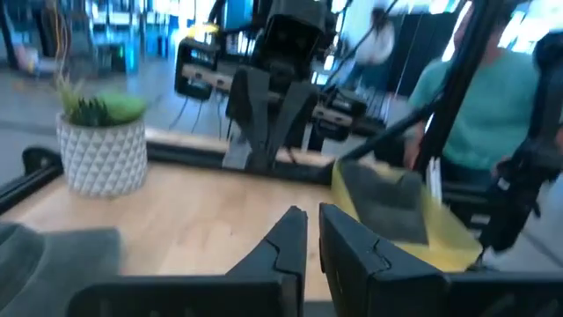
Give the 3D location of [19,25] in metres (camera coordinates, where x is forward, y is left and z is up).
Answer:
(3.493, 3.265, 1.682)

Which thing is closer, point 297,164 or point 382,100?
point 297,164

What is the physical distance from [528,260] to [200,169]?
2.300m

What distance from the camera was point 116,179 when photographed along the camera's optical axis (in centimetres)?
48.4

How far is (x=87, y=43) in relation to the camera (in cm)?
406.7

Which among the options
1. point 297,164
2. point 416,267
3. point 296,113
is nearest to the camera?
point 416,267

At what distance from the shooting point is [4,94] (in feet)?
10.126

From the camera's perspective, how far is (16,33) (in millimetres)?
3497

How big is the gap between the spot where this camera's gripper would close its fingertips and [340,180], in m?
0.465

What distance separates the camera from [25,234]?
319mm

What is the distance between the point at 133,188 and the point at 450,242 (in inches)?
22.18

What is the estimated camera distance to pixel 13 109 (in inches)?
110.34

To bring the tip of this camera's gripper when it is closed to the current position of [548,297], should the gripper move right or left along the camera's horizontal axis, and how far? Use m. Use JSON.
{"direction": "right", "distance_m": 0.022}

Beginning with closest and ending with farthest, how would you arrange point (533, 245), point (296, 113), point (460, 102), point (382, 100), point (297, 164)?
point (296, 113), point (460, 102), point (297, 164), point (382, 100), point (533, 245)

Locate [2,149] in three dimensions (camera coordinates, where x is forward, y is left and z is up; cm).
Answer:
(213.4, 213.2, 9.1)

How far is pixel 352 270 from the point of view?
0.223ft

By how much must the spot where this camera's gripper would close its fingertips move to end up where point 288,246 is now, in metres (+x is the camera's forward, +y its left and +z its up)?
(-0.040, 0.009, -0.002)

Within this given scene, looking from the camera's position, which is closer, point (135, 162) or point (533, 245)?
point (135, 162)

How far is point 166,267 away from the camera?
0.380m

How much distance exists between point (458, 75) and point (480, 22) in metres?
0.093

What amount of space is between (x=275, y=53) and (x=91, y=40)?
500.5 cm

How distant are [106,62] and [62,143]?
4.766 metres

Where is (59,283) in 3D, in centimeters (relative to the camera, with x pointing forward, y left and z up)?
(30.0, 23.9, -13.1)

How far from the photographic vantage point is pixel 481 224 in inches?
27.07

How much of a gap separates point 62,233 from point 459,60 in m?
0.704

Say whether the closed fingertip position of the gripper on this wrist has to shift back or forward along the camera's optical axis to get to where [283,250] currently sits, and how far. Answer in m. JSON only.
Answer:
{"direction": "back", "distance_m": 0.042}

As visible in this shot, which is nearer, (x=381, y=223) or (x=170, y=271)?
(x=170, y=271)
